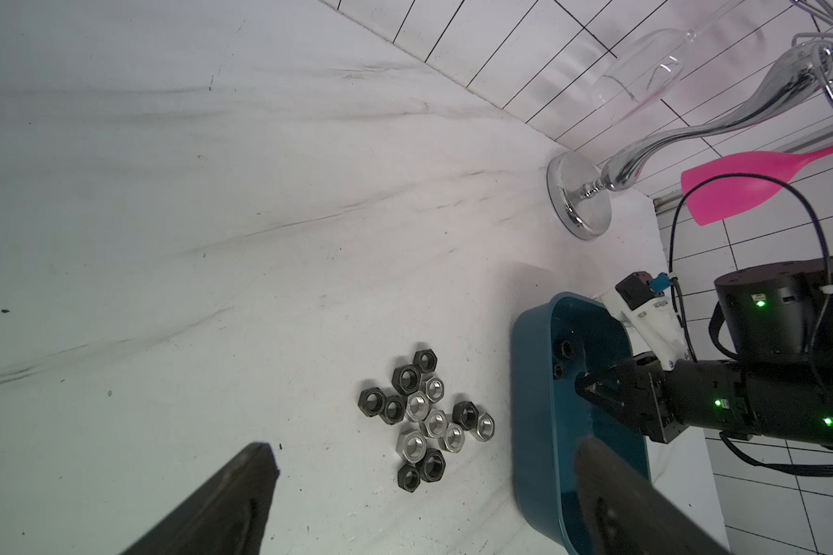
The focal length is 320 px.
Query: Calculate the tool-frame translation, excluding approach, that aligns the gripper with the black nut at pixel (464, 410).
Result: Right: 53 mm, then down: 172 mm.
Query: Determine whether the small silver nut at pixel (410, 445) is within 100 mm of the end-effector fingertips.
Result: Nope.
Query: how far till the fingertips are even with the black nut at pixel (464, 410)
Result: 164 mm.
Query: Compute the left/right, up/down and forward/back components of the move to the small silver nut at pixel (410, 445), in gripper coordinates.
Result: Left: 1 mm, then down: 177 mm, then forward: 131 mm.
